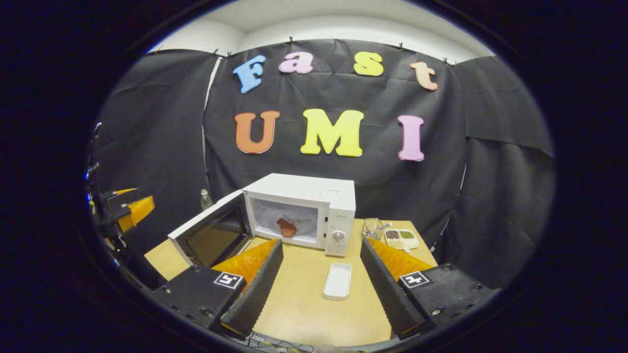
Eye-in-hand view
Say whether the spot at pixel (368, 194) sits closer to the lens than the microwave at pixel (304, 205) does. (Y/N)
N

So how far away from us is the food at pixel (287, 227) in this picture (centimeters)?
Maybe 65.3 centimeters.

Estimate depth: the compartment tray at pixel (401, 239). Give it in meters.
Roughly 0.627 meters.

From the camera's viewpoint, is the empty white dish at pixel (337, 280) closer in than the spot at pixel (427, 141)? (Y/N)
Y

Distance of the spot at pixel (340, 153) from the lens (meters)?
Around 0.898 meters.

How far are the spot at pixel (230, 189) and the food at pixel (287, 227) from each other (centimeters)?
It comes to 67.7 centimeters.

